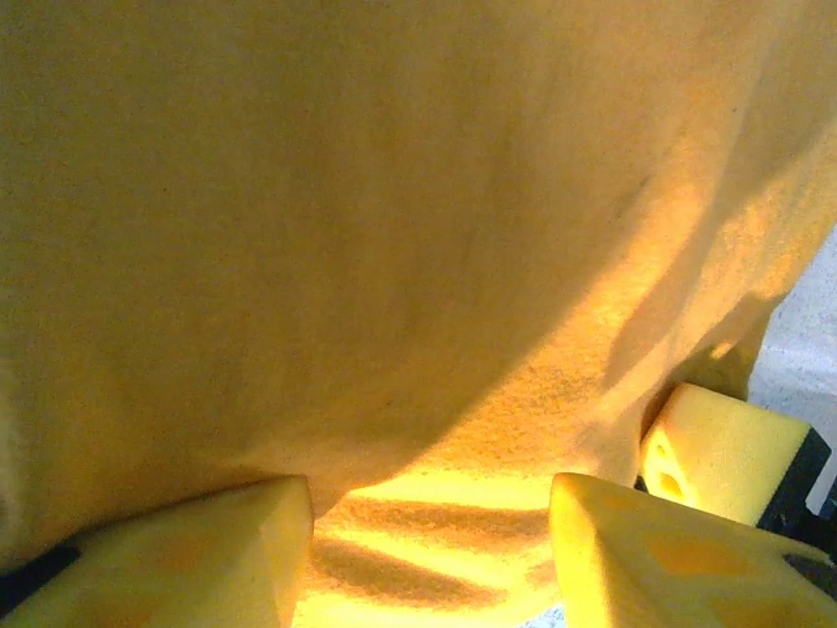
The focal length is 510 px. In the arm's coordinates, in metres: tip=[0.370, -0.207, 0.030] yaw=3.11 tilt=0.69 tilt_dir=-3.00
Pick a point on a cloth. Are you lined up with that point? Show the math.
Cloth: at (419, 262)
Going straight down, the gripper lands at: (396, 475)
Gap right in the picture ≈ 0.003 m
Gap up in the picture ≈ 0.044 m
Picture right, in the arm's axes = (cos(yaw), sin(yaw)) = (cos(3.11), sin(3.11)) = (-1.000, 0.032)
Picture up, in the arm's axes = (-sin(yaw), cos(yaw)) = (-0.032, -1.000)
Move = gap right * picture right + gap up * picture up = 0.003 * (-1.000, 0.032) + 0.044 * (-0.032, -1.000) = (-0.004, -0.044) m
Goal = tip + move = (0.370, -0.207) + (-0.004, -0.044) = (0.366, -0.251) m
Distance to move = sqrt((-0.004)^2 + (-0.044)^2) = 0.044 m
Lined up (within 0.02 m)? 0.044 >= 0.02, so no
